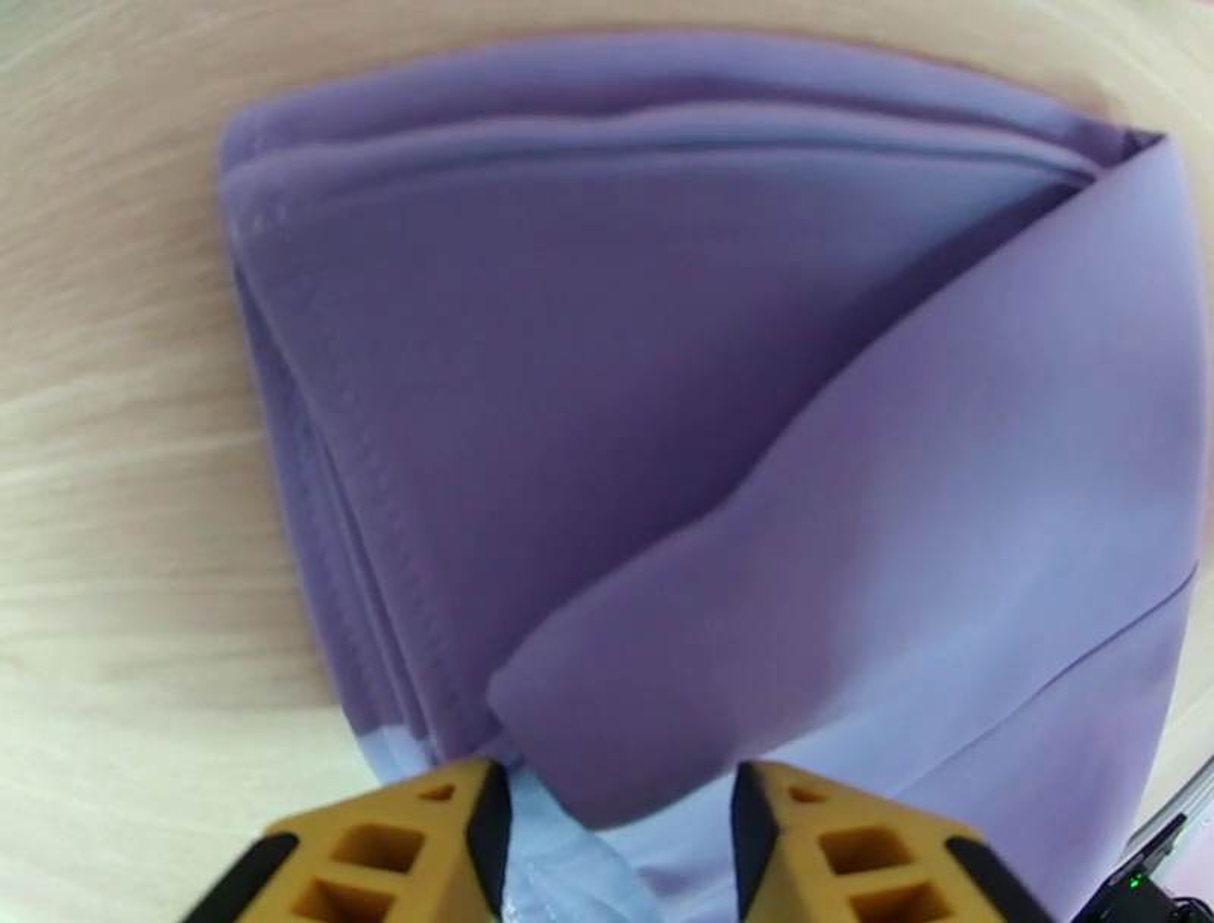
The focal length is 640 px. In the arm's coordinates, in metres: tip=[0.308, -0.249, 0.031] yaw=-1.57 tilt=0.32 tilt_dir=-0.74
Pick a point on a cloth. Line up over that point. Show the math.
Cloth: at (735, 392)
Spot straight below the gripper: (618, 761)
Gap right in the picture ≈ 0.021 m
Gap up in the picture ≈ 0.057 m
Picture right, in the arm's axes = (cos(yaw), sin(yaw)) = (cos(-1.57), sin(-1.57)) = (0.001, -1.000)
Picture up, in the arm's axes = (-sin(yaw), cos(yaw)) = (1.000, 0.001)
Move = gap right * picture right + gap up * picture up = 0.021 * (0.001, -1.000) + 0.057 * (1.000, 0.001) = (0.057, -0.021) m
Goal = tip + move = (0.308, -0.249) + (0.057, -0.021) = (0.365, -0.270) m
Length of the move = sqrt(0.057^2 + (-0.021)^2) = 0.061 m
Lined up before the move (within 0.02 m)? 0.061 >= 0.02, so no
